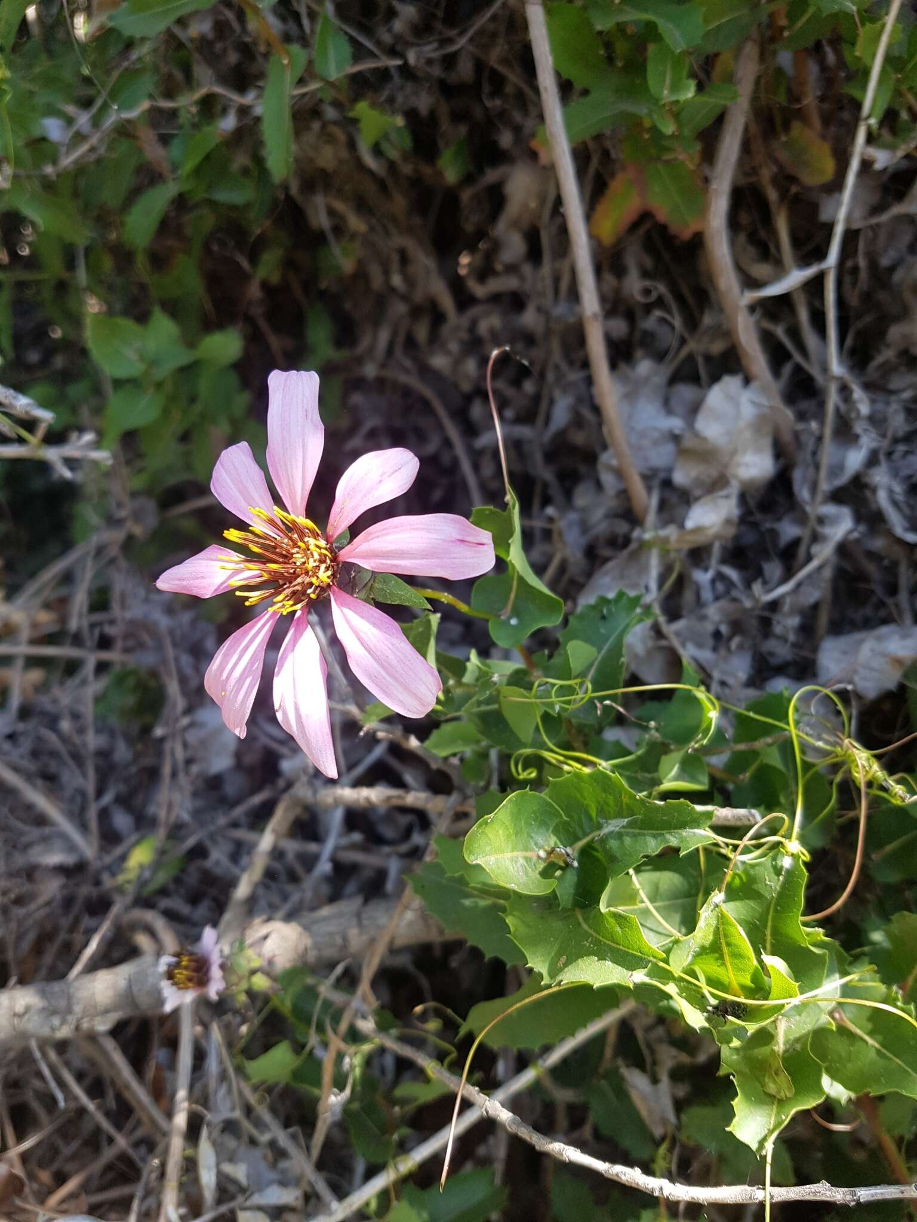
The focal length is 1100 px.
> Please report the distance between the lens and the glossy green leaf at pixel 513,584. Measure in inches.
7.3 inches from the camera.
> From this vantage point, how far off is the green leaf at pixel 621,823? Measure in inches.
The camera is 6.2 inches from the green leaf at pixel 621,823.
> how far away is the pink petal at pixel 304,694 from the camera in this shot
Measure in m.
Its depth is about 0.160 meters.
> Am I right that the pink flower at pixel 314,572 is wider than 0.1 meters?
no
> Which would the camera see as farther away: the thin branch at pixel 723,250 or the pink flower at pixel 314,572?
The thin branch, by depth.
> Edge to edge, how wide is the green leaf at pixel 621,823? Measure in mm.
I'd estimate 17 millimeters.
